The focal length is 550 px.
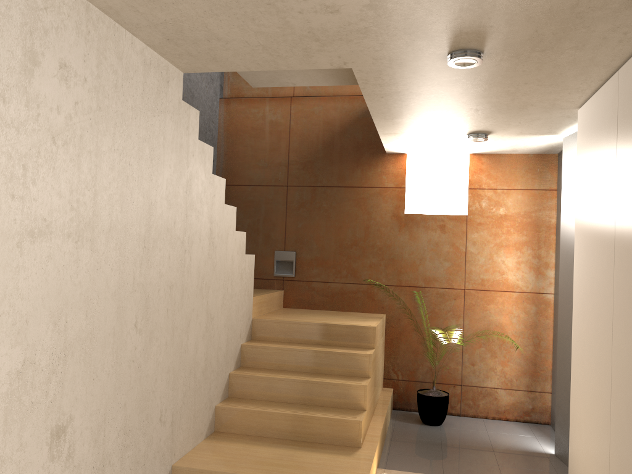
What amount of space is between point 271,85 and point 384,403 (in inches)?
113

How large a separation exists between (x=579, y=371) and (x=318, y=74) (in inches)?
106

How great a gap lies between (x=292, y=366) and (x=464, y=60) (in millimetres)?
2625

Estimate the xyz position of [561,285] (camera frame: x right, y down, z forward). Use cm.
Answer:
(192, 38, 428)

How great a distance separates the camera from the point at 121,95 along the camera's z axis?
2597 millimetres

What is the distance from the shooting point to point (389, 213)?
5.44m

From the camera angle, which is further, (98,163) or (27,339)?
(98,163)

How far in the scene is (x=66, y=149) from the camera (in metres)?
2.22

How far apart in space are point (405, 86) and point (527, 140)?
1.82m

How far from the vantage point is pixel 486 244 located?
17.2ft

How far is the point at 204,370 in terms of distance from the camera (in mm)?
3680

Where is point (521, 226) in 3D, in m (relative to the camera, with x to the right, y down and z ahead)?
(1.95, -0.10, 5.18)

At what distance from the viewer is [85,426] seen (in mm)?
2404

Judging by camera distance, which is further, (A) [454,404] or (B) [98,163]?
(A) [454,404]

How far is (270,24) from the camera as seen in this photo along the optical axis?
249 centimetres

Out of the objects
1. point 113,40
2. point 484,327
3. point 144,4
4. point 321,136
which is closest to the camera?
point 144,4

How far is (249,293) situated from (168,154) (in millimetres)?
1769

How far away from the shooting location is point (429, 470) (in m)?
3.87

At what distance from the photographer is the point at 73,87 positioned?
2.25 meters

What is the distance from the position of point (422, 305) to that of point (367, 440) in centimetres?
183

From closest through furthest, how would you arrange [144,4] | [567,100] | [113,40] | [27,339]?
[27,339]
[144,4]
[113,40]
[567,100]

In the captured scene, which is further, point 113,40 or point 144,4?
point 113,40

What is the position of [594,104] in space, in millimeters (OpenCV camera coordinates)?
(1653, -787, 3254)
